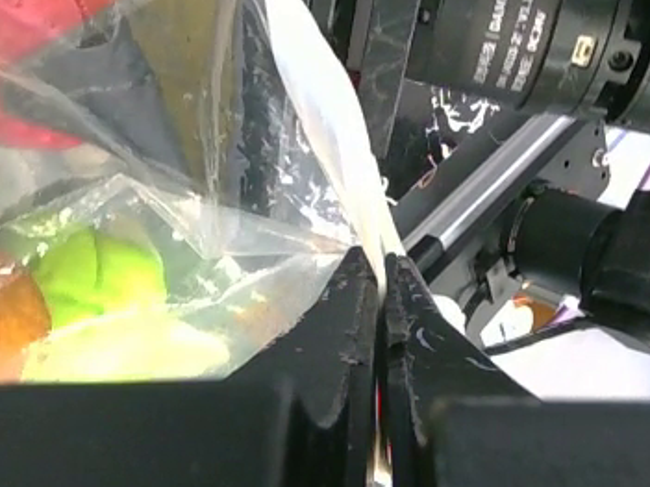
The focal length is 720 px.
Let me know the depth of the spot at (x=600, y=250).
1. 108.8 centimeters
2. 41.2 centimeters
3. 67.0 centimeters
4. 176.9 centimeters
2. 41.2 centimeters
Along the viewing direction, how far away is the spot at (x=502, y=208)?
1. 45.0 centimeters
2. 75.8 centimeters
1. 45.0 centimeters
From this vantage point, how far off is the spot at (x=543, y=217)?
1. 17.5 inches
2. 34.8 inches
1. 17.5 inches
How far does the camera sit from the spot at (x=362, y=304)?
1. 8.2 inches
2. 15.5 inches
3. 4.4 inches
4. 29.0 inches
3. 4.4 inches
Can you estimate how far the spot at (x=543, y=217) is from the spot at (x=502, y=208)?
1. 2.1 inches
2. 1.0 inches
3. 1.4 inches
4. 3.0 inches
2. 1.0 inches
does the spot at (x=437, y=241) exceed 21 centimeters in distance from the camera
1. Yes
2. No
1. Yes
